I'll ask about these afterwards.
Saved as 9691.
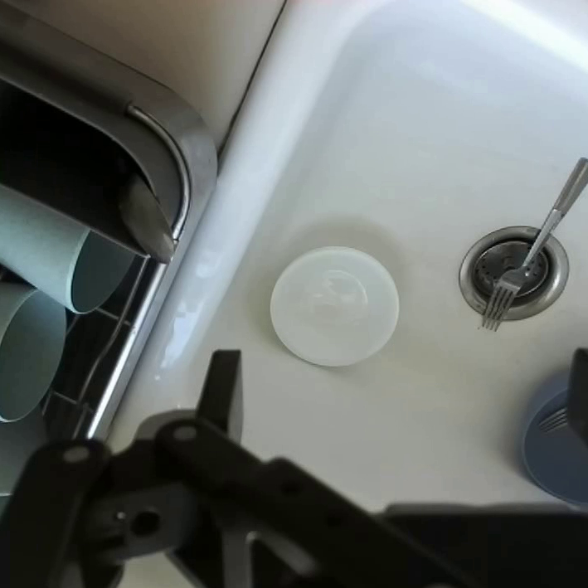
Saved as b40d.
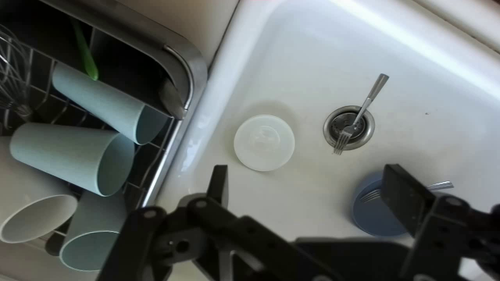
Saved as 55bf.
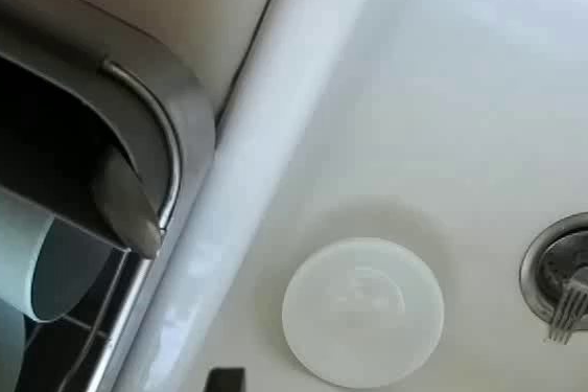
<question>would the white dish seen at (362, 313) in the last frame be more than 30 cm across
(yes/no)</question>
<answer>no</answer>
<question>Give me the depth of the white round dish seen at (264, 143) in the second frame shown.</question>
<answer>The depth at the white round dish seen at (264, 143) in the second frame shown is 65.0 cm.</answer>
